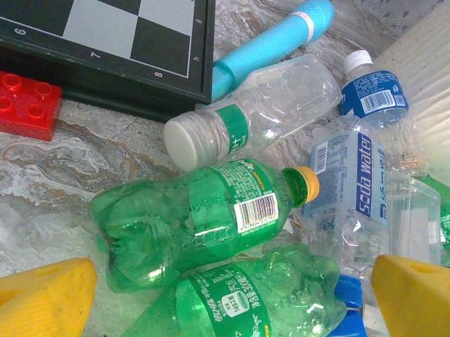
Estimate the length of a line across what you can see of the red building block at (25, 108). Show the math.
Real span ≈ 3.5 cm
Endpoints: (20, 135), (32, 79)
Span in the image = √((32 - 20)² + (135 - 79)²) = 57 px
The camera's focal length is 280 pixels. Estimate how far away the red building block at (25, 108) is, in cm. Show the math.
Distance = focal length × real span / span in the image = 280 × 3.5 / 57 = 17.2 cm
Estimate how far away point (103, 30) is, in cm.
18.0
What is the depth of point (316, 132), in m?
0.303
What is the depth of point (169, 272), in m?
0.140
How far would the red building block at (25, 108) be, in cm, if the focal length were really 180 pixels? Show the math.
Distance = focal length × real span / span in the image = 180 × 3.5 / 57 = 11.1 cm
